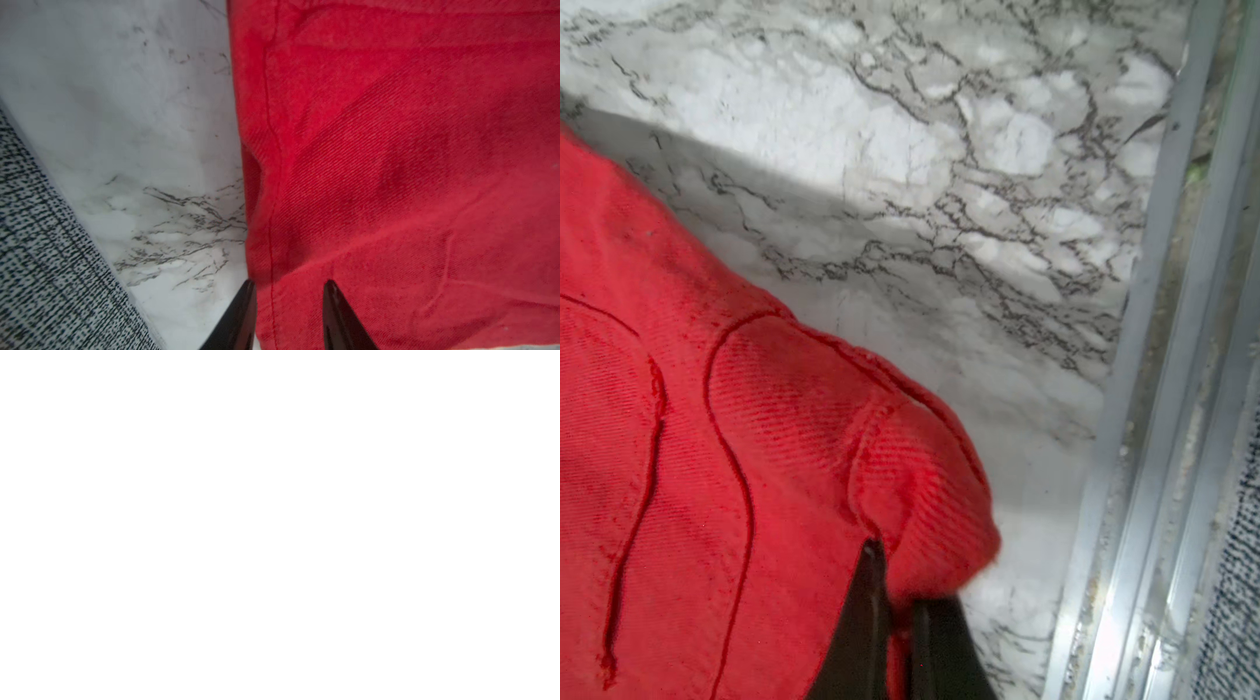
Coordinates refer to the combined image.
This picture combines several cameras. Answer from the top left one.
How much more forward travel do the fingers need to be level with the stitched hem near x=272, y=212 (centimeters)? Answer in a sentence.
In the gripper's forward direction, the gap from the tips to the stitched hem near x=272, y=212 measures 2.2 centimeters.
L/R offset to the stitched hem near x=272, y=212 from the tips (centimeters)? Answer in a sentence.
The left-right offset of the stitched hem near x=272, y=212 with respect to the end effector is 0.7 centimeters to the left.
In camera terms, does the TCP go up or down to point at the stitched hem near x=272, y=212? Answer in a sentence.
To face the stitched hem near x=272, y=212 head-on, the arm should shift in its camera frame up.
